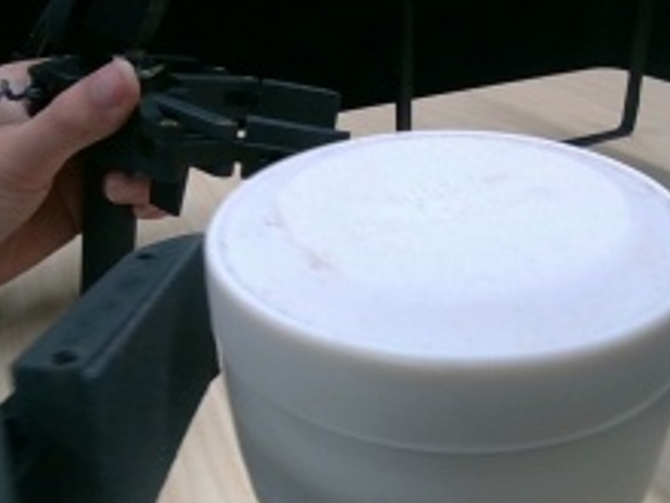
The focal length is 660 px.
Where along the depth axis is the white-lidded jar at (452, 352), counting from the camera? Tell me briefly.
About 5.8 centimetres from the camera.
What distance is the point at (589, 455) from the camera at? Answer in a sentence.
The camera is 6.4 centimetres from the point at (589, 455).
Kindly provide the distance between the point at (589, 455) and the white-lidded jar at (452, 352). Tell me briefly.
approx 2.0 centimetres
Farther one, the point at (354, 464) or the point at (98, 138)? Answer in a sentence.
The point at (98, 138) is the more distant one.
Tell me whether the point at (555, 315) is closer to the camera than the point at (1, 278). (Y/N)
Y
